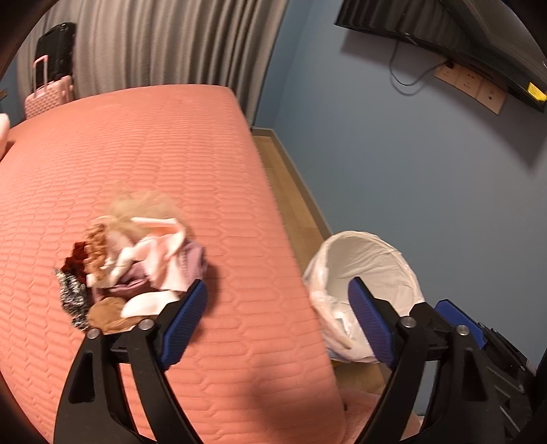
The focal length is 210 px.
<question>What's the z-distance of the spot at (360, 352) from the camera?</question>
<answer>Close to 9.4 inches.</answer>
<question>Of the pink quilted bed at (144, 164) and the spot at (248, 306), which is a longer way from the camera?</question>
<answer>Looks like the pink quilted bed at (144, 164).</answer>
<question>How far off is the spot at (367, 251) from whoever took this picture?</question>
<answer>Depth: 17.0 inches.</answer>
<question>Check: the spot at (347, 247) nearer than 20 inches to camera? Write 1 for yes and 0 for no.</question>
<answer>1</answer>
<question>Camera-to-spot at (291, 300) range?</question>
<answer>Looks like 11.7 inches.</answer>
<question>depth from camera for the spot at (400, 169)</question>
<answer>Depth: 25.1 inches.</answer>
